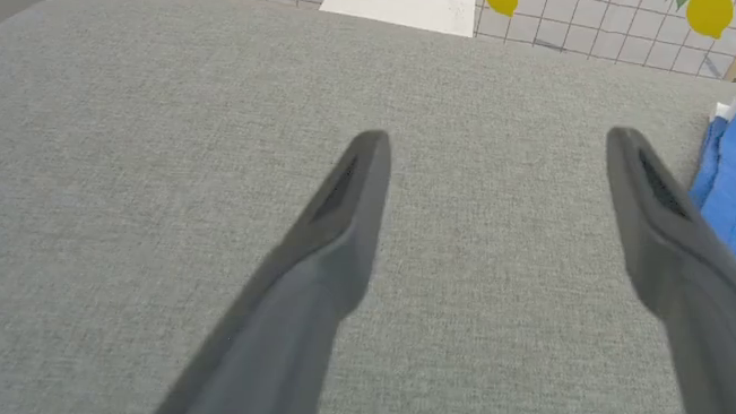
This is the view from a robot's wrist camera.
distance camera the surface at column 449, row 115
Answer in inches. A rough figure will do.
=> The camera is 11 inches from the surface at column 449, row 115.
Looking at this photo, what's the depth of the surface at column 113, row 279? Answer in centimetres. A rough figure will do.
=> Roughly 22 centimetres from the viewpoint.
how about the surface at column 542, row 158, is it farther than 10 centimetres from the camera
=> yes
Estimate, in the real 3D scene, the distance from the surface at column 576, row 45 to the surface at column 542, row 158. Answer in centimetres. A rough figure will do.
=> I get 66 centimetres.
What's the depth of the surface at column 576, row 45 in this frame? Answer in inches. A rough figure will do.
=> 33 inches, roughly.
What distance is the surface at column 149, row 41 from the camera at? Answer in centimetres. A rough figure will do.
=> I'd say 33 centimetres.
